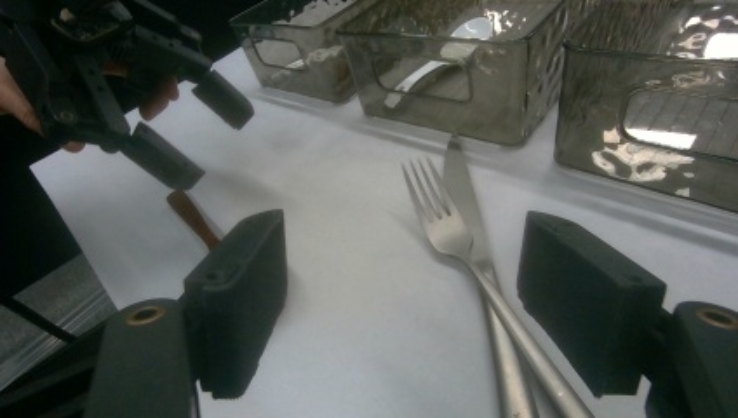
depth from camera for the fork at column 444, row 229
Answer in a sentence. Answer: I'd estimate 22.7 cm.
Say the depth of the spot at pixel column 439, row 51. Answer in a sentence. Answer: The spot at pixel column 439, row 51 sits about 24.3 cm away.
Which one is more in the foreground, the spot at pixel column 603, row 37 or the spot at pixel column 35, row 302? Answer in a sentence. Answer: The nearer one is the spot at pixel column 603, row 37.
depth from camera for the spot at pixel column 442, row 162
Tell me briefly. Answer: Roughly 27.3 cm from the viewpoint.
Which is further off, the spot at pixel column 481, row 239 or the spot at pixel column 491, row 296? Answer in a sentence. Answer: My answer is the spot at pixel column 481, row 239.
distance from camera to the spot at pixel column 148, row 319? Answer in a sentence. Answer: I'd say 6.4 cm.
